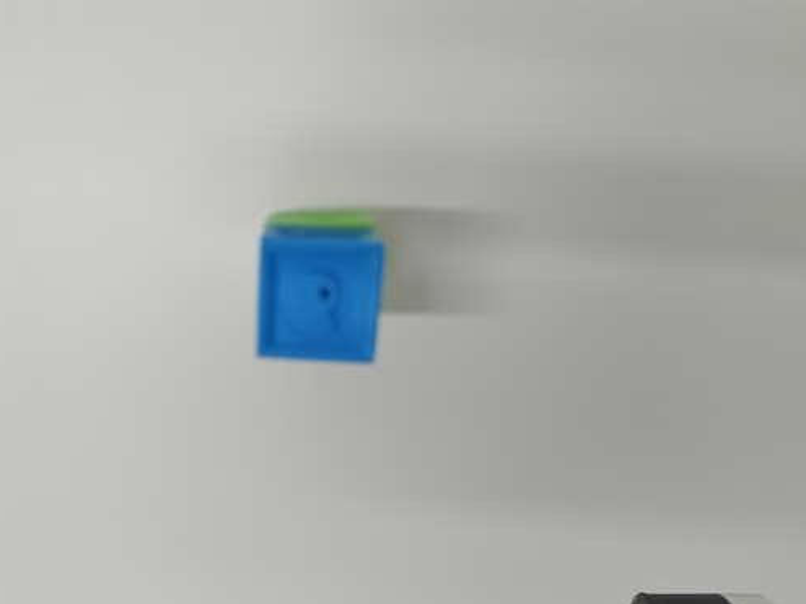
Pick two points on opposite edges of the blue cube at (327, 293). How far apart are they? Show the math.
Physical span ≈ 5.2 cm
Edge pixels: (259, 291), (379, 296)
Span in pixels = √((379 - 259)² + (296 - 291)²) = 120 px
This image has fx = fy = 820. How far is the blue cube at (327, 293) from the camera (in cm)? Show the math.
Depth = focal length · physical span / span in pixels = 820 · 5.2 / 120 = 35.5 cm
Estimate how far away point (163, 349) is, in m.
0.475
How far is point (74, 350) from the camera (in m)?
0.477
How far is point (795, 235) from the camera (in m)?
0.450
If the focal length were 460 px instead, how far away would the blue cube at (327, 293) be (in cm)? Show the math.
Depth = focal length · physical span / span in pixels = 460 · 5.2 / 120 = 19.9 cm
